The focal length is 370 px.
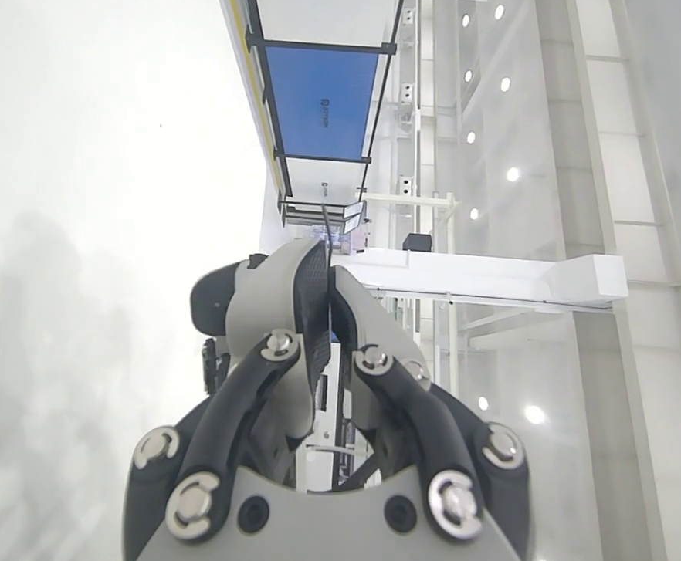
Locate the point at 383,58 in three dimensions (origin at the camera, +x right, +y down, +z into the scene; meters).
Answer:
(0.276, -1.430, 2.233)

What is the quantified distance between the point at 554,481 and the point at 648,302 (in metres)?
1.675

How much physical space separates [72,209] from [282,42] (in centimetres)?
236.0

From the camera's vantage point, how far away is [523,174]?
368.4 cm

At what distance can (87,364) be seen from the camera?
0.241 meters

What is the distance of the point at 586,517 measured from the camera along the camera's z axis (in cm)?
269.6

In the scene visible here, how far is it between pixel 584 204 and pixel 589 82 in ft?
3.228

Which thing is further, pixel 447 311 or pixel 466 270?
pixel 447 311

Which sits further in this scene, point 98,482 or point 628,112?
point 628,112

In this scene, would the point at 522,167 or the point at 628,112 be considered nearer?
the point at 628,112

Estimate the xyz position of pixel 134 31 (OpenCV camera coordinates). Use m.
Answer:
(-0.157, -0.190, 0.253)

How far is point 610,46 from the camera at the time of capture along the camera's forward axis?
2.914 metres

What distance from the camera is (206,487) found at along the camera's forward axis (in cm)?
6.7

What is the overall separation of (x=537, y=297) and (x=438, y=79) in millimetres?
3893

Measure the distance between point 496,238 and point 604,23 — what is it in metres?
2.117

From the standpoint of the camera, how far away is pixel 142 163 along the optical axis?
0.286 metres

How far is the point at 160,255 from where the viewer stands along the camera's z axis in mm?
339

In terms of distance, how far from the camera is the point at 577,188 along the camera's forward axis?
3.153 meters

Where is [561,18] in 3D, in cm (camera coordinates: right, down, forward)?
(224.7, -267.2, 353.2)

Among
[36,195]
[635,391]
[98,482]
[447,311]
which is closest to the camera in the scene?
[36,195]

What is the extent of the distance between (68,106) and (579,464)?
3.605 meters

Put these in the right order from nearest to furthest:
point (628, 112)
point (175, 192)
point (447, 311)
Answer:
1. point (175, 192)
2. point (628, 112)
3. point (447, 311)

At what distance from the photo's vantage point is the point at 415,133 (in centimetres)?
507.2
